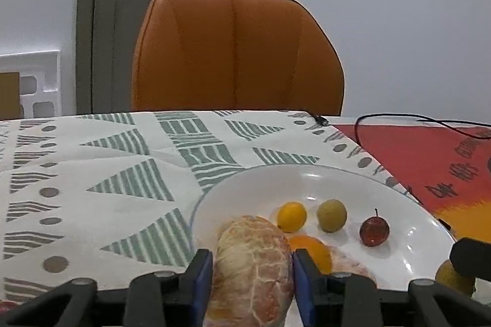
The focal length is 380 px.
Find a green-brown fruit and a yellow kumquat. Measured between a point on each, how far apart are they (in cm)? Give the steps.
Green-brown fruit: at (331, 216), depth ≈ 30.5 cm
Yellow kumquat: at (291, 217), depth ≈ 29.7 cm
Difference across the image ≈ 3.4 cm
Depth difference = 30.5 − 29.7 = 0.8 cm
Distance = √(difference across the image² + depth difference²) = √(3.4² + 0.8²) = 3.5 cm
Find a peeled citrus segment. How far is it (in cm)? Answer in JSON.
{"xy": [251, 281], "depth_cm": 12.5}
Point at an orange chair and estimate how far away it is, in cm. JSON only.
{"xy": [238, 54], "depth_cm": 77.3}
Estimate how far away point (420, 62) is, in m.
0.956
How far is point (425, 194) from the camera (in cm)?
41.9
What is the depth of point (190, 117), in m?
0.486
